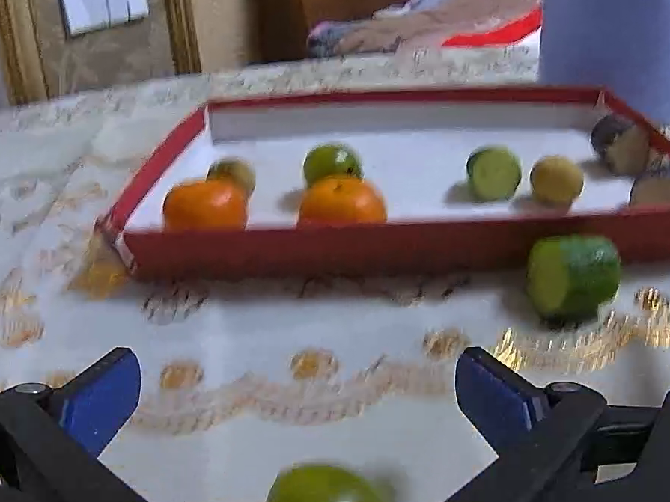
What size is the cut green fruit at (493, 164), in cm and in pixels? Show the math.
Real size: about 3.2 cm
Edges: (492, 145), (496, 201)
Size in pixels = sqrt((496 - 492)^2 + (201 - 145)^2) = 56 px
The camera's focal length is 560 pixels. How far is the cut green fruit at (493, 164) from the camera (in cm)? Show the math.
Depth = focal length * real size / size in pixels = 560 * 3.2 / 56 = 32.0 cm
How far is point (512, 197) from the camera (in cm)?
31.4
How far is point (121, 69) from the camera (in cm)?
99.5
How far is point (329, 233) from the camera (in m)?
0.249
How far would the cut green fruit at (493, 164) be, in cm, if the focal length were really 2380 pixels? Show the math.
Depth = focal length * real size / size in pixels = 2380 * 3.2 / 56 = 136.0 cm
